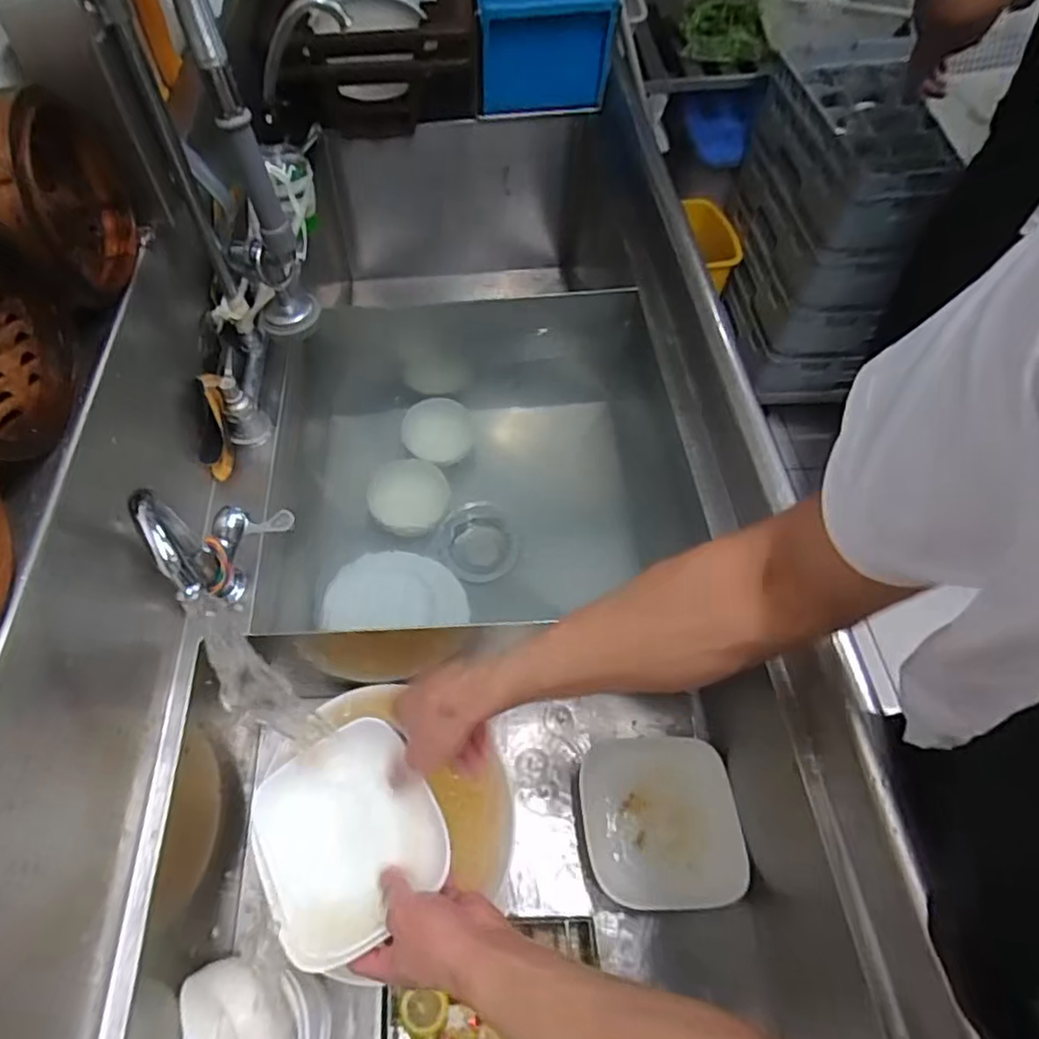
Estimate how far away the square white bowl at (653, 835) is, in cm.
64.4
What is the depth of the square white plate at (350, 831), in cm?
53.8
